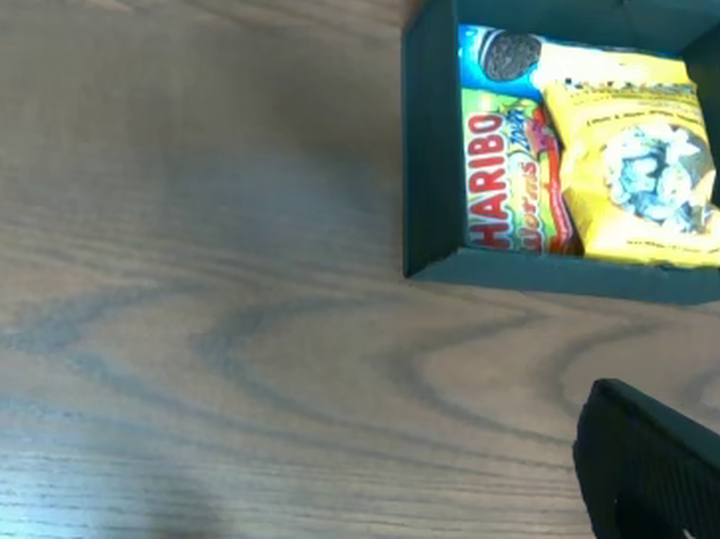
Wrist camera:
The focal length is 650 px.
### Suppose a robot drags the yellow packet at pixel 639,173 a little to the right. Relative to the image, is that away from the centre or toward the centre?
away from the centre

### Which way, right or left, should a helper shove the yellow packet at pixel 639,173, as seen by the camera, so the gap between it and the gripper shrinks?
left

